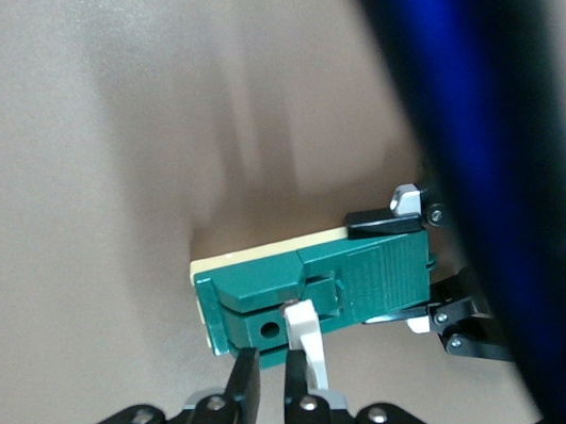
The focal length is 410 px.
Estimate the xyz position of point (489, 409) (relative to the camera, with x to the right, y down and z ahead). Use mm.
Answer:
(151, 145, 288)

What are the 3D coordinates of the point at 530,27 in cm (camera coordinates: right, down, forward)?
(12.4, -9.3, 20.4)

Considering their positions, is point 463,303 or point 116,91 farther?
point 463,303

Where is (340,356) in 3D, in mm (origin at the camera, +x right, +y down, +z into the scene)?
(35, 89, 248)

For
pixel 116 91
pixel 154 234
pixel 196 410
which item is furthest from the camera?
pixel 154 234

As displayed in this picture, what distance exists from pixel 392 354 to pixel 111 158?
0.198m

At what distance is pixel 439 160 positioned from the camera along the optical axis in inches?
7.95

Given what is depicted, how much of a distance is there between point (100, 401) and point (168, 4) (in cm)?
20.4

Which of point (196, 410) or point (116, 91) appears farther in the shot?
point (116, 91)

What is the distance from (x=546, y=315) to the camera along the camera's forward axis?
19.3 cm

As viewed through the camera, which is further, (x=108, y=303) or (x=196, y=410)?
(x=108, y=303)

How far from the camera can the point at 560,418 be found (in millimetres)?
202

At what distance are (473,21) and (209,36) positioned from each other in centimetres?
12.1

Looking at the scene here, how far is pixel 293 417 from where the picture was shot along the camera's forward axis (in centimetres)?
11.1

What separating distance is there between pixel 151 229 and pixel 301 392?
0.117 meters

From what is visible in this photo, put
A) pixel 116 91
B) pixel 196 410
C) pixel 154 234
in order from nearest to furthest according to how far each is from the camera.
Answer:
1. pixel 196 410
2. pixel 116 91
3. pixel 154 234

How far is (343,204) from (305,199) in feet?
0.071

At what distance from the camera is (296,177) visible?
0.212 meters

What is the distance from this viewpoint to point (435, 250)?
0.238 meters

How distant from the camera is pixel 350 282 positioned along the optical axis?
7.97 inches

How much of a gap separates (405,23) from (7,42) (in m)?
0.169

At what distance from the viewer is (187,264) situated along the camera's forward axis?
0.701ft

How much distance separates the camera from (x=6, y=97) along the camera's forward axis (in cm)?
17.8
